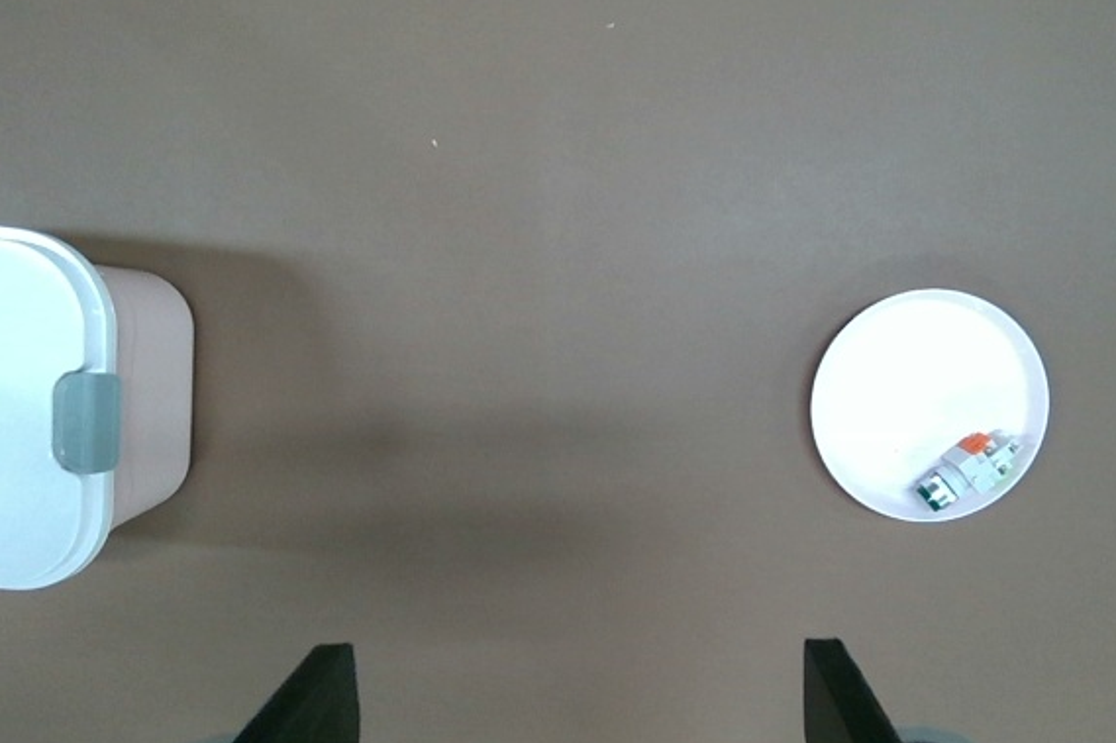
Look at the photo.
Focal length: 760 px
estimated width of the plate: 7.3 inches
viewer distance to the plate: 23.8 inches
